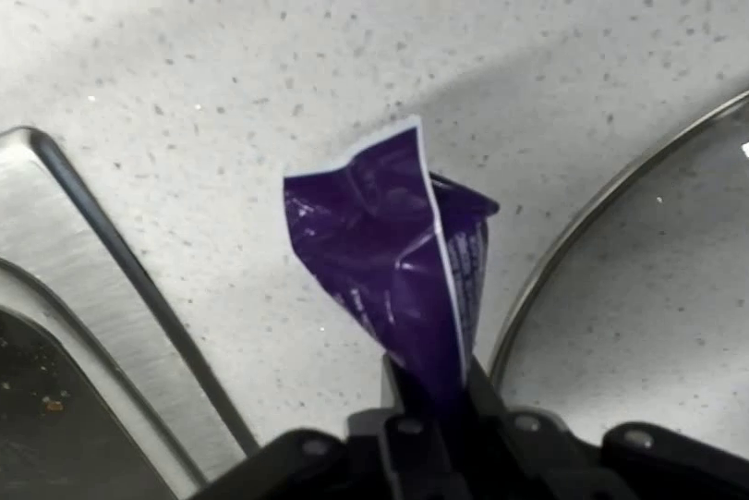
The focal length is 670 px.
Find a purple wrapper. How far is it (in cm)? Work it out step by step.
Position in the image: (370, 231)
Edge pixels: (346, 311), (474, 191)
Size in the image = sqrt((474 - 346)^2 + (311 - 191)^2) = 175 px
Physical size ≈ 3.7 cm
Distance from the camera = focal length * physical size / size in the image = 670 * 3.7 / 175 = 14.2 cm
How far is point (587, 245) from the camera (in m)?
0.246
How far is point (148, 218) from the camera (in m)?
0.237
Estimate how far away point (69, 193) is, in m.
0.229
